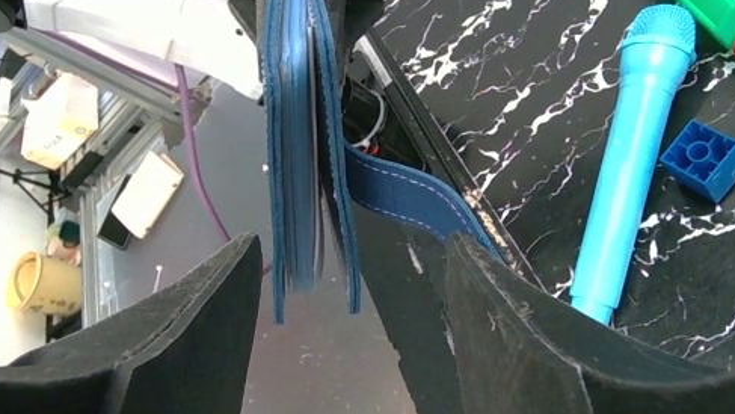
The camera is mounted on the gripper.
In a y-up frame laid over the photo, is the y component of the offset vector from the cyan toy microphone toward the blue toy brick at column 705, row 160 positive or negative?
Negative
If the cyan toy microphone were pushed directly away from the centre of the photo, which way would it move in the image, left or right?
Right
